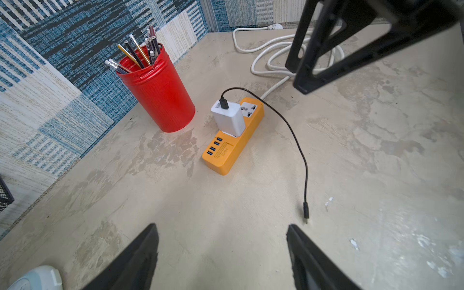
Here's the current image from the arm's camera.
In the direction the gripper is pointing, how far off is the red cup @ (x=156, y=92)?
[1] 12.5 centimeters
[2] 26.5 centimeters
2

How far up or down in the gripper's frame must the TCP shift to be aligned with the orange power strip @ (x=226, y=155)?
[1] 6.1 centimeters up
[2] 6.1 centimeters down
2

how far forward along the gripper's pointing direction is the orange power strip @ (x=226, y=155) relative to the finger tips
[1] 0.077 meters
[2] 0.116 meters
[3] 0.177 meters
3

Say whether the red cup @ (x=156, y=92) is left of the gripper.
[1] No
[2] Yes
2

